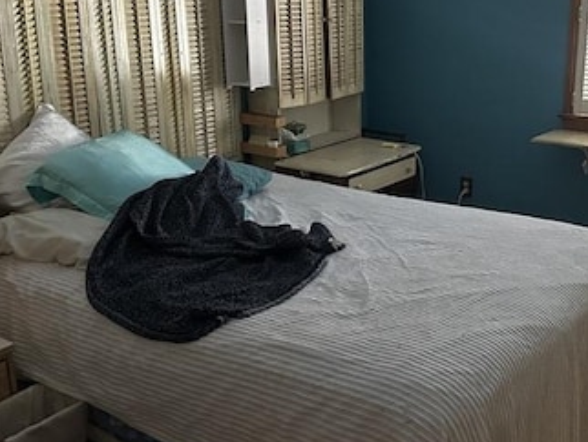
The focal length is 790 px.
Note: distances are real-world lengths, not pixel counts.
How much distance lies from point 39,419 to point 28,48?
4.64 ft

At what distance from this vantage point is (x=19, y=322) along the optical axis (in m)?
2.65

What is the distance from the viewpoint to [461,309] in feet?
7.33

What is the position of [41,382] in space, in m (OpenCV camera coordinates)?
(-0.79, 0.51, 2.60)

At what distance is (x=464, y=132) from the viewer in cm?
445

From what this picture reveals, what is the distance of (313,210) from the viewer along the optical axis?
125 inches

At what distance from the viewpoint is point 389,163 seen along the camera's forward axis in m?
4.13

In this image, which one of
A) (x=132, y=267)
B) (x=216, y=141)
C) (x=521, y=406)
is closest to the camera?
(x=521, y=406)

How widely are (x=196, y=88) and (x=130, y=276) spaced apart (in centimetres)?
153

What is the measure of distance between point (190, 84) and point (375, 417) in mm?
2340

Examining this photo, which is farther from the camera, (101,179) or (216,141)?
(216,141)

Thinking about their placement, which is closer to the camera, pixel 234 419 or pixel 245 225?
pixel 234 419

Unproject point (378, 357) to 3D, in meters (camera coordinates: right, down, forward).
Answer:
(0.21, 0.34, 1.99)

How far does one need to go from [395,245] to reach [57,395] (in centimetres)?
120

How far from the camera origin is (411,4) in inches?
176

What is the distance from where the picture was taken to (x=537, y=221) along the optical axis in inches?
116

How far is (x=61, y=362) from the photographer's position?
2.53m

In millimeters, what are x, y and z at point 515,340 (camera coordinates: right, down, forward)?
(584, 314, 2053)

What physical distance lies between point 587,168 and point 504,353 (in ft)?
7.72

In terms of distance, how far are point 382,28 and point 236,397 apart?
3.08 metres

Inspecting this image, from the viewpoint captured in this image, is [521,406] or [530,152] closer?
[521,406]

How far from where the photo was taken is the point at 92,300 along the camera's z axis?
247 centimetres

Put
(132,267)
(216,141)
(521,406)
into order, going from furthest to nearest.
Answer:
(216,141) → (132,267) → (521,406)
